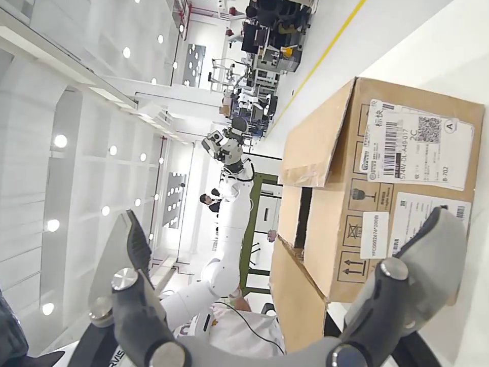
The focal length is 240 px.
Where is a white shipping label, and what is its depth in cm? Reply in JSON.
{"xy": [410, 145], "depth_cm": 25.5}
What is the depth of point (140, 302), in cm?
7.1
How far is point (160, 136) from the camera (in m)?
7.730
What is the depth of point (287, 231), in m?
0.476
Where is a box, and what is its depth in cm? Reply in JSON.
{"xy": [342, 219], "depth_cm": 25.0}
